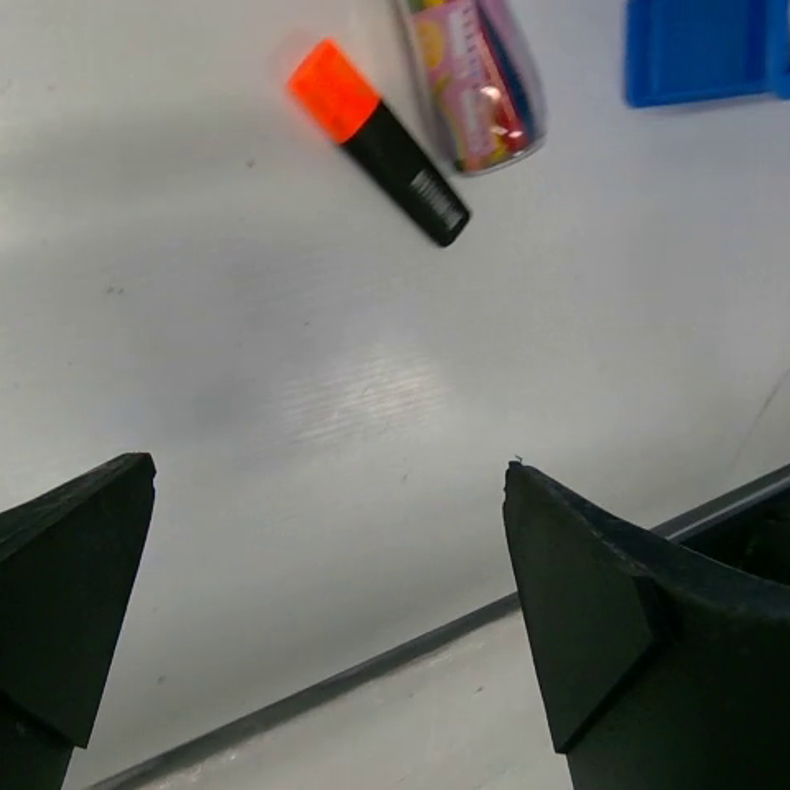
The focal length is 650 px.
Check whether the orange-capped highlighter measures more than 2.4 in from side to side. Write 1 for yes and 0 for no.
0
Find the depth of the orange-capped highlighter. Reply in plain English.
The orange-capped highlighter appears at a camera distance of 10.4 in.
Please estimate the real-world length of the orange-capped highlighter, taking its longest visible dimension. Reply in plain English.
Based on the photo, the length of the orange-capped highlighter is estimated at 4.1 in.
